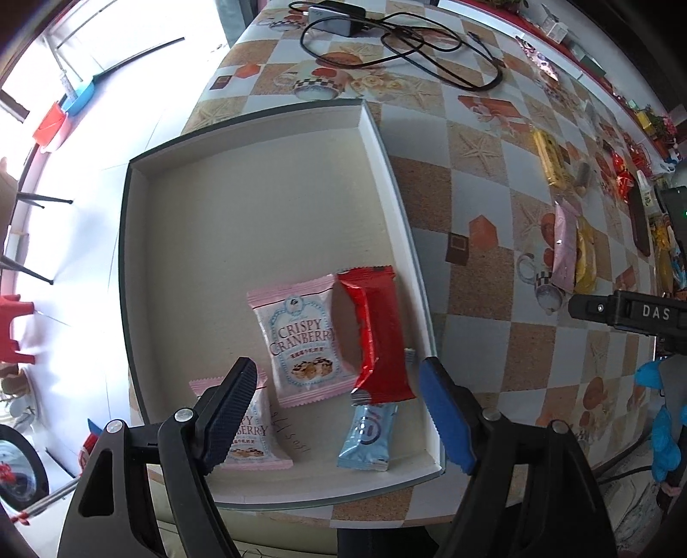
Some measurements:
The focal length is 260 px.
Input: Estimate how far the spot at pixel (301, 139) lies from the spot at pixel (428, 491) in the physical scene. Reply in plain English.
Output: Straight-line distance, the spot at pixel (428, 491) to the spot at pixel (301, 139): 33.9 cm.
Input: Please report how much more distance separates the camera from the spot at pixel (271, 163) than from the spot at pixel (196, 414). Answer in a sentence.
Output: The range offset of the spot at pixel (271, 163) beyond the spot at pixel (196, 414) is 13.4 cm.
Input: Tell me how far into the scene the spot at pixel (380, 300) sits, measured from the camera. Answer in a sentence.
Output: The camera depth at the spot at pixel (380, 300) is 17.1 cm.
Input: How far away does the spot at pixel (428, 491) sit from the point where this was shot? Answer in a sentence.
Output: In this image, the depth of the spot at pixel (428, 491) is roughly 18.0 cm.
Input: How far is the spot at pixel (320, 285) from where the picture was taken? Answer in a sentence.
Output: From where the picture was taken, the spot at pixel (320, 285) is about 18.1 cm away.
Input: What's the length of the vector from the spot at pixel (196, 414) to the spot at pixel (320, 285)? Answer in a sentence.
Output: The segment joining the spot at pixel (196, 414) and the spot at pixel (320, 285) has a length of 12.6 cm.
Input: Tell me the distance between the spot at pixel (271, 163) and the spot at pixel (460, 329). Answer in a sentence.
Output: The distance of the spot at pixel (271, 163) from the spot at pixel (460, 329) is about 20.9 cm.
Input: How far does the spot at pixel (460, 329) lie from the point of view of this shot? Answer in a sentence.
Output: Looking through the camera, the spot at pixel (460, 329) is about 19.8 cm away.
